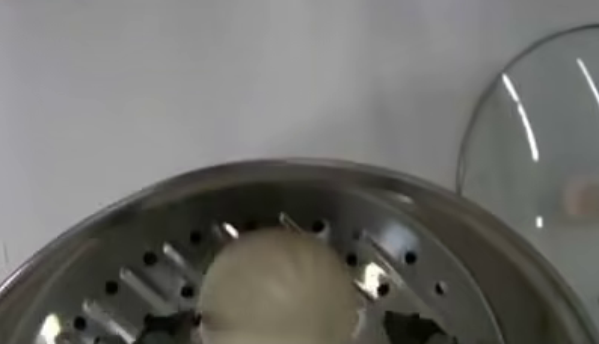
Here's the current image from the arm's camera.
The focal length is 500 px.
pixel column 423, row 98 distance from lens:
432 millimetres
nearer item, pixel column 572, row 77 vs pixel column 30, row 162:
Pixel column 30, row 162
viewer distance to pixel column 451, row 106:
439 millimetres
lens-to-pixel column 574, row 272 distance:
456 millimetres
